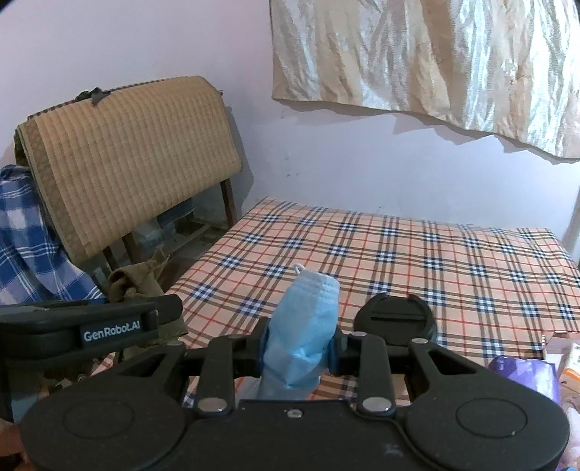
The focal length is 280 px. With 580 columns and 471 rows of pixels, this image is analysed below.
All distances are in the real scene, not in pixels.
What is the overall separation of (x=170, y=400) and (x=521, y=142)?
3.811ft

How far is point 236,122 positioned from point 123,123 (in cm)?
56.6

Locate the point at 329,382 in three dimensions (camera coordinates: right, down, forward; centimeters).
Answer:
(4.2, 15.7, 26.8)

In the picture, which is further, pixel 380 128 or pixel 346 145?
pixel 346 145

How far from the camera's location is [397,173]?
39.59 inches

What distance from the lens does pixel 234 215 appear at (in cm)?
135.2

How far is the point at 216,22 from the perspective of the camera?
946mm

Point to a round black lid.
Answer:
(395, 316)

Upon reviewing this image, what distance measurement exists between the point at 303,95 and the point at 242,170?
0.491 m

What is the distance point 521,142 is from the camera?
2.306ft

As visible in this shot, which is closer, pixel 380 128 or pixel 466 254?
pixel 466 254

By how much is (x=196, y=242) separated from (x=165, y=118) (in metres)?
0.760

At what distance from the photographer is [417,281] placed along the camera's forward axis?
44.0 cm

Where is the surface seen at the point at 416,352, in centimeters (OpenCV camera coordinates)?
(4.0, 3.6, 7.5)

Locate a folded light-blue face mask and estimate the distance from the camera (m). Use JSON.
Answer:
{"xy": [306, 323], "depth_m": 0.099}

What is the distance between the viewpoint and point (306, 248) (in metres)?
0.551

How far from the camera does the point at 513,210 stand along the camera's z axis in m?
0.838

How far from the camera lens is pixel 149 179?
837 mm

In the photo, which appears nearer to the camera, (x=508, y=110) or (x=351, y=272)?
(x=351, y=272)
